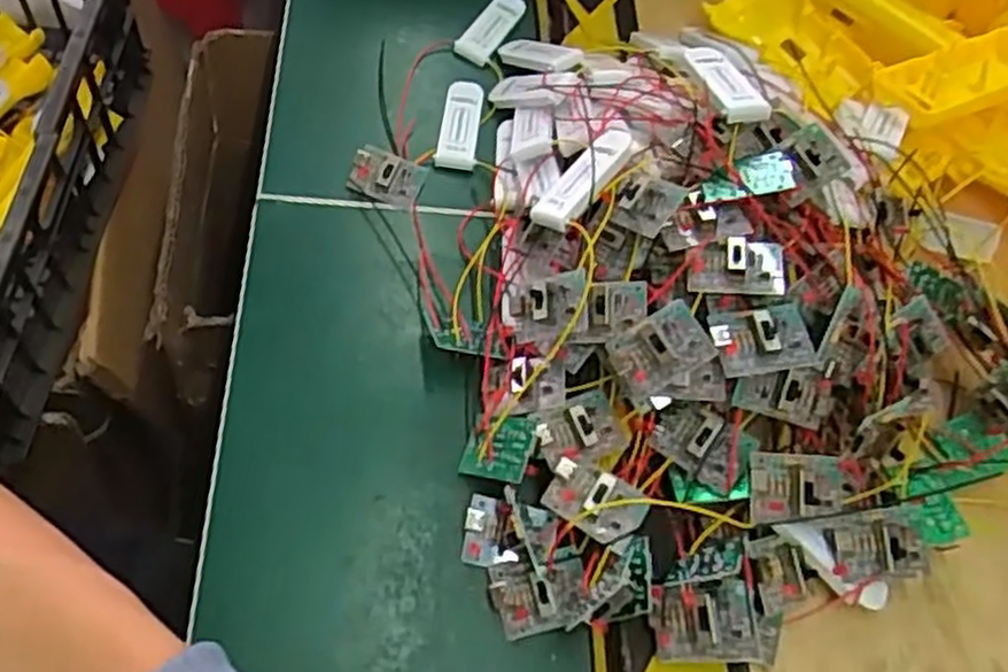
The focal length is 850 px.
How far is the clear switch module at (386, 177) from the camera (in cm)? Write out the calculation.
Endpoints: (350, 166), (421, 189)
Actual span ≈ 3.8 cm
Span in pixels = √((421 - 350)² + (189 - 166)²) = 75 px
Depth = focal length × actual span / span in pixels = 850 × 3.8 / 75 = 43.1 cm
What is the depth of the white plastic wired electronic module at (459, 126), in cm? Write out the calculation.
Endpoints: (466, 81), (453, 170)
Actual span ≈ 4.8 cm
Span in pixels = √((466 - 453)² + (170 - 81)²) = 90 px
Depth = focal length × actual span / span in pixels = 850 × 4.8 / 90 = 45.3 cm
